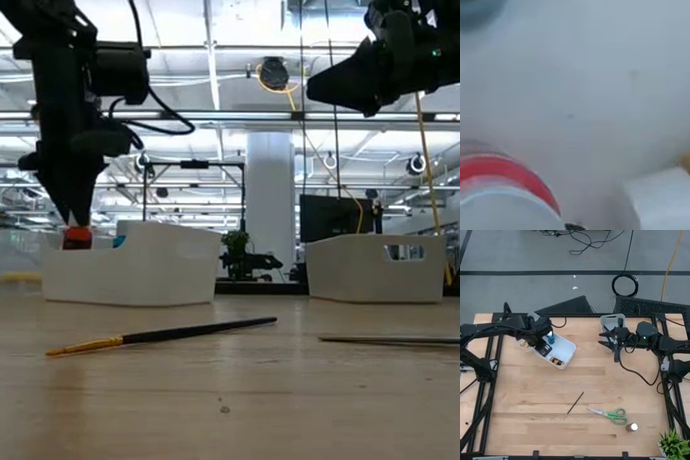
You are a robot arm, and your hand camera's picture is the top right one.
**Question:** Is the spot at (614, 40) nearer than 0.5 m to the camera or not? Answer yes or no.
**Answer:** yes

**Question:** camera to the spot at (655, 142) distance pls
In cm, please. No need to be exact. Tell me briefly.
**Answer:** The depth of the spot at (655, 142) is 20 cm.

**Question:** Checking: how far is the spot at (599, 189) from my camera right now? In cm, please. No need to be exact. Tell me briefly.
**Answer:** The distance between the lens and the spot at (599, 189) is 20 cm.

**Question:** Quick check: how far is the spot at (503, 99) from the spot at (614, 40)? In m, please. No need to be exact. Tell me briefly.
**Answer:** Straight-line distance, the spot at (503, 99) to the spot at (614, 40): 0.04 m.

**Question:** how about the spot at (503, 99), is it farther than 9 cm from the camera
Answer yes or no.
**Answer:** yes

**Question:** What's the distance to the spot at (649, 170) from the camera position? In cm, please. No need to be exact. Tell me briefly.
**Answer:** The spot at (649, 170) lies at roughly 20 cm from the camera.

